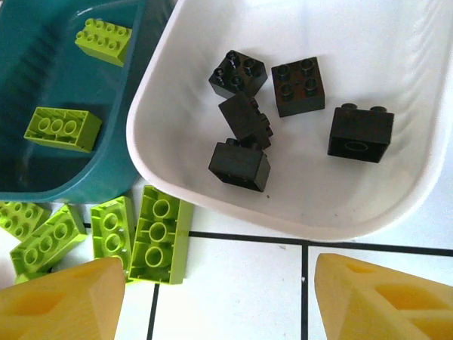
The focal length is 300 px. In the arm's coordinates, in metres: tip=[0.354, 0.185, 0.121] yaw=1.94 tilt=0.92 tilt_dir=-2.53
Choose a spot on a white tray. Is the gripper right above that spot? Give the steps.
White tray: pixel (392, 212)
Spot straight below the gripper: (271, 282)
Error right in the picture ≈ 0.063 m
Error up in the picture ≈ 0.023 m
Picture right, in the arm's axes = (cos(yaw), sin(yaw)) = (cos(1.94), sin(1.94)) = (-0.361, 0.933)
Picture up, in the arm's axes = (-sin(yaw), cos(yaw)) = (-0.933, -0.361)
Move = error right · picture right + error up · picture up = 0.063 · (-0.361, 0.933) + 0.023 · (-0.933, -0.361) = (-0.044, 0.050) m
Target = tip + move = (0.354, 0.185) + (-0.044, 0.050) = (0.310, 0.235) m
Distance to move = √((-0.044)² + 0.050²) = 0.067 m
Lined up (within 0.02 m)? 0.067 ≥ 0.02, so no
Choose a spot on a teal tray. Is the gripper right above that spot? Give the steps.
Teal tray: pixel (14, 151)
Spot straight below the gripper: (271, 282)
Error right in the picture ≈ -0.226 m
Error up in the picture ≈ 0.120 m
Picture right, in the arm's axes = (cos(yaw), sin(yaw)) = (cos(1.94), sin(1.94)) = (-0.361, 0.933)
Picture up, in the arm's axes = (-sin(yaw), cos(yaw)) = (-0.933, -0.361)
Move = error right · picture right + error up · picture up = -0.226 · (-0.361, 0.933) + 0.120 · (-0.933, -0.361) = (-0.030, -0.254) m
Target = tip + move = (0.354, 0.185) + (-0.030, -0.254) = (0.324, -0.069) m
Distance to move = √((-0.030)² + (-0.254)²) = 0.256 m
Lined up (within 0.02 m)? 0.256 ≥ 0.02, so no
